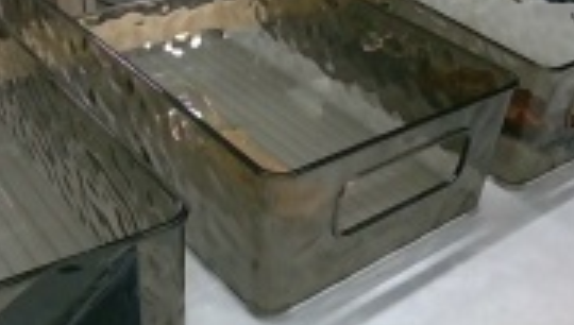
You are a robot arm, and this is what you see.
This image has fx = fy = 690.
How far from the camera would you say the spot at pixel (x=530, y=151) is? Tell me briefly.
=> The spot at pixel (x=530, y=151) appears at a camera distance of 371 mm.
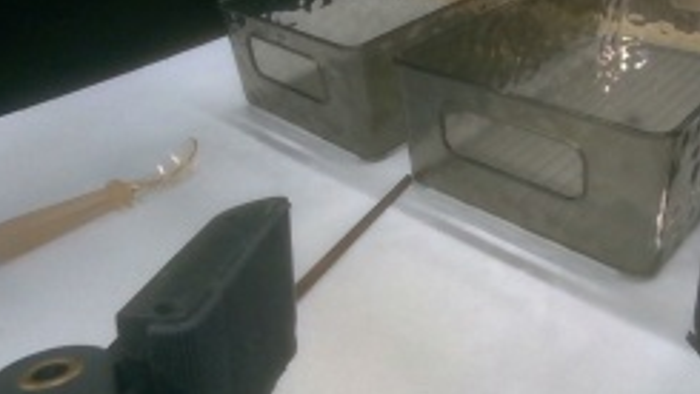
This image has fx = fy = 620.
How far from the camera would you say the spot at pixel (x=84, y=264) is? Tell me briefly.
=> The spot at pixel (x=84, y=264) appears at a camera distance of 353 mm.
